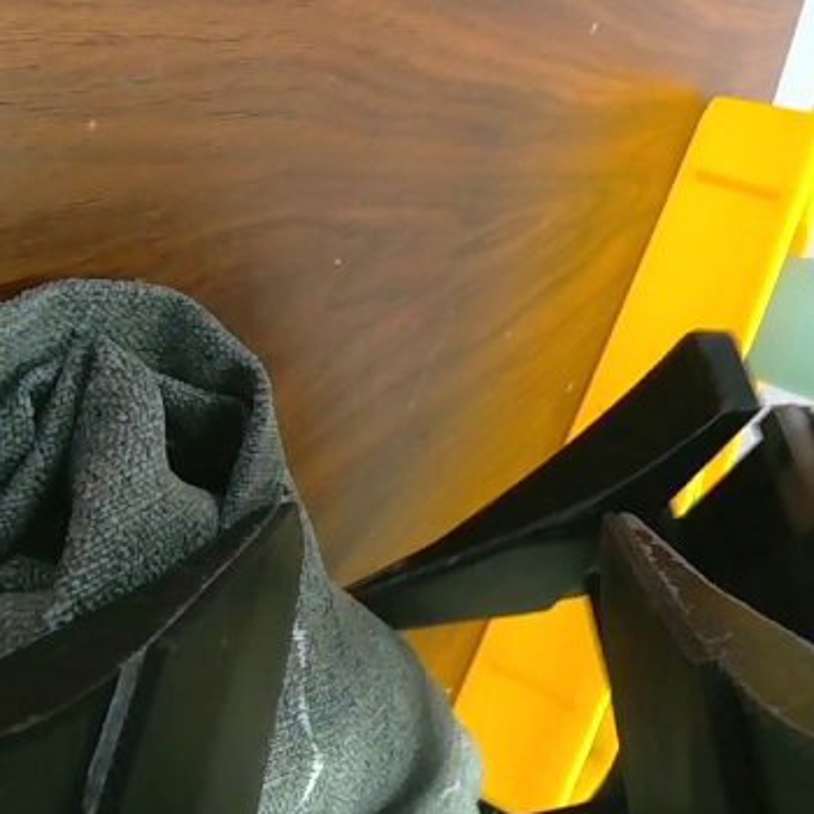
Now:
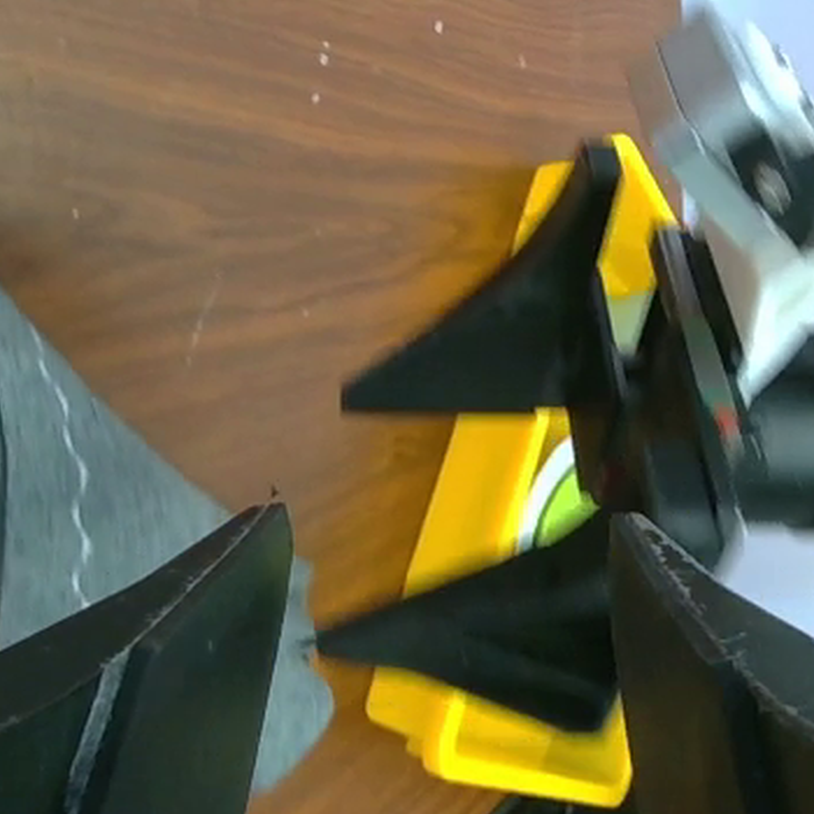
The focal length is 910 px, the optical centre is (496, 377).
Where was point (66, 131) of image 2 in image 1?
[353, 124]
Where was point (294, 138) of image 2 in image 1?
[560, 93]
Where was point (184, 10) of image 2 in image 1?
out of view
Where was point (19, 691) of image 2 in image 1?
on the gripper
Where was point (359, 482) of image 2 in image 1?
hidden
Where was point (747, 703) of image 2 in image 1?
on the gripper
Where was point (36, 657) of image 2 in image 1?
on the gripper
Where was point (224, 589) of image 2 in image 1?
on the gripper
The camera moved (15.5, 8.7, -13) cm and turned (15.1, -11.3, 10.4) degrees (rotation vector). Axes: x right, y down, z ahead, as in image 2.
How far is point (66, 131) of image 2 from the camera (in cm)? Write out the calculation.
In image 1: (353, 124)
Lens distortion: small
Without the rotation = (353, 124) rotated by (-15.1, 11.3, -10.4) degrees = (516, 384)
Disparity in x = 516 − 66 = 450 px
Pixels from centre = 516 − 496 = 20 px
Depth = (focal length × move right − pixels from centre × move ahead) / disparity = (910 × 15.5 − 20 × (-13)) / 450 = (14105 − (-260)) / 450 = 14365 / 450 = 31.9 cm
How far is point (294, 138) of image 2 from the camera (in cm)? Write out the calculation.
In image 1: (560, 93)
Lens distortion: small
Without the rotation = (560, 93) rotated by (-15.1, 11.3, -10.4) degrees = (707, 314)
Disparity in x = 707 − 294 = 413 px
Pixels from centre = 707 − 496 = 211 px
Depth = (focal length × move right − pixels from centre × move ahead) / disparity = (910 × 15.5 − 211 × (-13)) / 413 = (14105 − (-2743)) / 413 = 16848 / 413 = 40.8 cm
